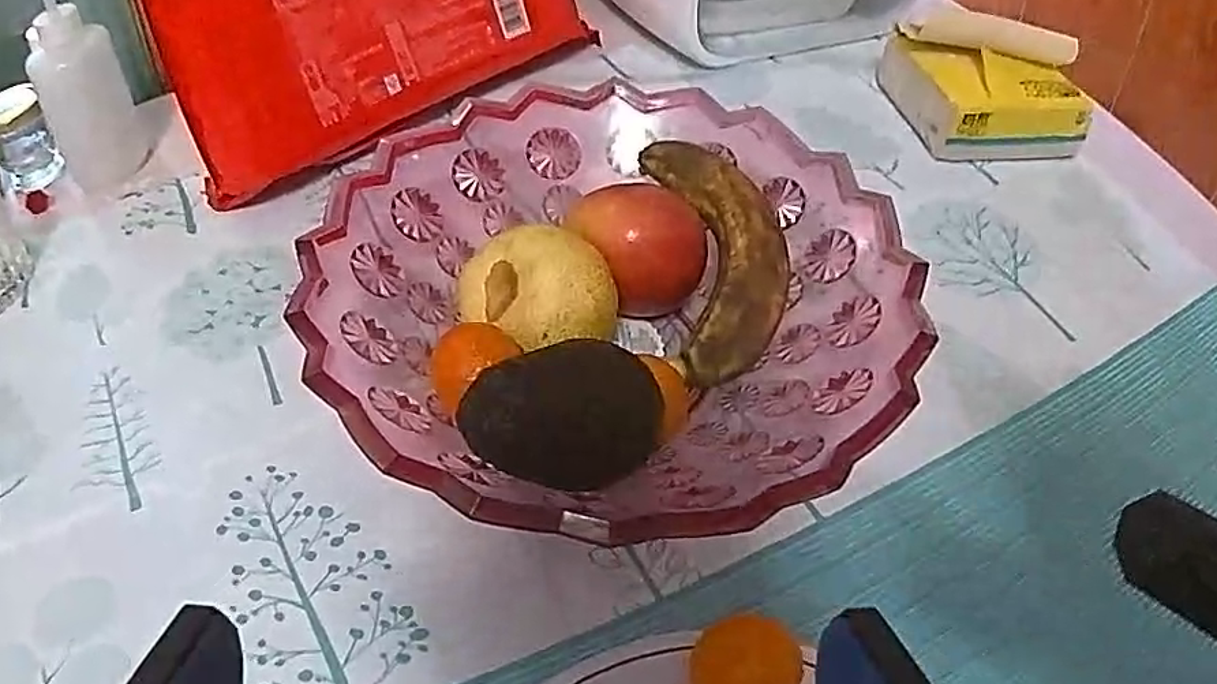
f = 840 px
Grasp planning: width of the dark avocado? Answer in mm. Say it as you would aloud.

fifty-two millimetres

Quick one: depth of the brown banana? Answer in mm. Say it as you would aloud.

three hundred sixty-four millimetres

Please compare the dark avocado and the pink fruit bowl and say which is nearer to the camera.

the dark avocado

